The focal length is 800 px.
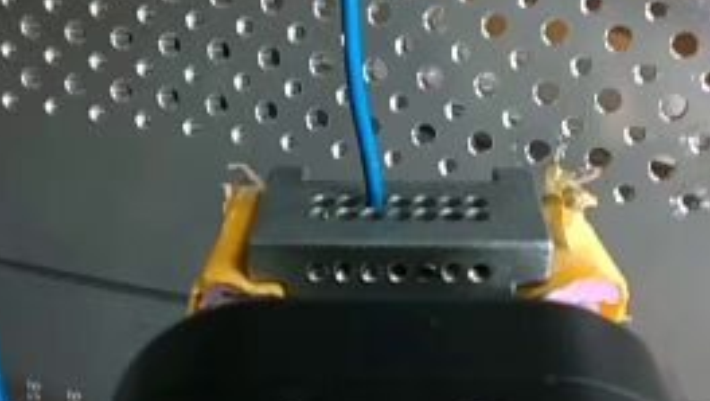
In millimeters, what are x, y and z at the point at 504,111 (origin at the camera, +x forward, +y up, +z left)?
(270, 30, -51)

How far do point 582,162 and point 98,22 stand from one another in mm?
187

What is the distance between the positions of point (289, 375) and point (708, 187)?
8.43 inches

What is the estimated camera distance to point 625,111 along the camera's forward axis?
0.845 ft

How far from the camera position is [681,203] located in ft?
0.849

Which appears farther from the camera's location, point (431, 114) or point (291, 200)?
point (431, 114)

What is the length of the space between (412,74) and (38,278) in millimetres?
183

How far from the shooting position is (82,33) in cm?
31.6

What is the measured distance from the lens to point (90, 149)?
1.062 feet

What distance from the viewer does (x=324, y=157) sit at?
0.965 feet

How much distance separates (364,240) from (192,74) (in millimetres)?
206

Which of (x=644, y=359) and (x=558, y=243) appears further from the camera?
(x=558, y=243)

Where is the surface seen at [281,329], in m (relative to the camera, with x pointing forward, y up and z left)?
(0.085, -0.013, 0.008)

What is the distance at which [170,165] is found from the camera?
314 millimetres

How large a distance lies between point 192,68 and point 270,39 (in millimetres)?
35

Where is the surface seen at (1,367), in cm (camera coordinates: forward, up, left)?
(36.3, -7.2, 15.3)

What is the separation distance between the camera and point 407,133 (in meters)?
0.282

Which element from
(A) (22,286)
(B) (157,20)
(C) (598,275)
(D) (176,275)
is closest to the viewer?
(C) (598,275)

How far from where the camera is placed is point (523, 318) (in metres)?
0.085

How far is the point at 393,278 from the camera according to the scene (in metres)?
0.120

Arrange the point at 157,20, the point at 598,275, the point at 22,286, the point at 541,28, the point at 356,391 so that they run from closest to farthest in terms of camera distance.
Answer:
the point at 356,391
the point at 598,275
the point at 541,28
the point at 157,20
the point at 22,286
